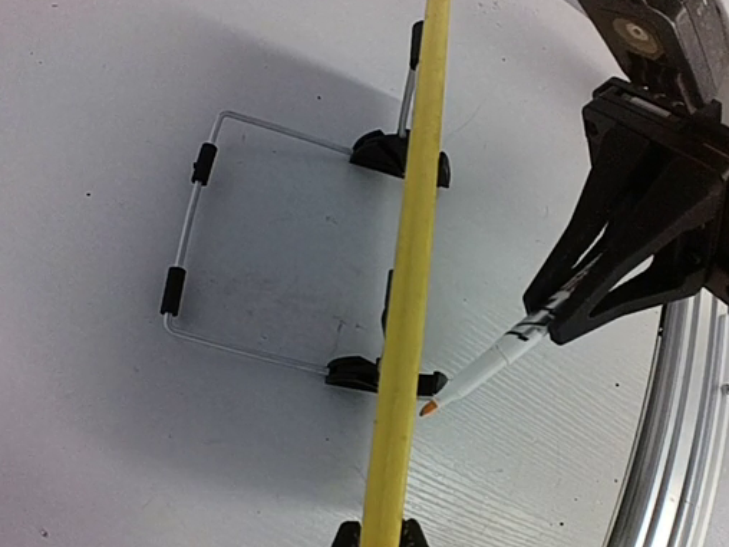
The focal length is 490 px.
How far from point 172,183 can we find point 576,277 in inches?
9.73

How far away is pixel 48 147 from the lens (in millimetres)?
279

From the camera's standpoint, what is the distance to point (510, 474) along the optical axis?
11.50 inches

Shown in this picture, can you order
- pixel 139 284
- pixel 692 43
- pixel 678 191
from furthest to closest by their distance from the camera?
1. pixel 139 284
2. pixel 678 191
3. pixel 692 43

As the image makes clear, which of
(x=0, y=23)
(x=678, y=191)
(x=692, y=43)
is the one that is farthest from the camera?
(x=0, y=23)

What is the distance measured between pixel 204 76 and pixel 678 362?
458 millimetres

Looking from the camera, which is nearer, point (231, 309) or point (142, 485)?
point (142, 485)

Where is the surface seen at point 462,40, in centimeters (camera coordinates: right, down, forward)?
(9.5, -23.0, 44.0)

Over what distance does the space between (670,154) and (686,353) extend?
11.80 inches

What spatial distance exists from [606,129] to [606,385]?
23.5 centimetres

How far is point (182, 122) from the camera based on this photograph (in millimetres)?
316

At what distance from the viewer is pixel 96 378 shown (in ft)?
0.792

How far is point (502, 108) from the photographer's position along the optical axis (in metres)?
0.418

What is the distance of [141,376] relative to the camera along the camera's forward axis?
250mm

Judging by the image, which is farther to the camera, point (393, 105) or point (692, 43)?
point (393, 105)

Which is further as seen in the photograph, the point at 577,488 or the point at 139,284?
the point at 577,488

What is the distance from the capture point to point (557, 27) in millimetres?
516

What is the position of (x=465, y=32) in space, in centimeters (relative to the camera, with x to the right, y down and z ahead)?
(10.0, -24.5, 44.8)

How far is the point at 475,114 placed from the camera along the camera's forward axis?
1.322 ft

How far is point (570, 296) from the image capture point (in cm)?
16.3

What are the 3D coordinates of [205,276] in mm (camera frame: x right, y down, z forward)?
(-95, 1, 283)

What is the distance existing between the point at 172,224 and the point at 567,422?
0.300 meters

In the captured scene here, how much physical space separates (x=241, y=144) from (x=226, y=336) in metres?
0.135
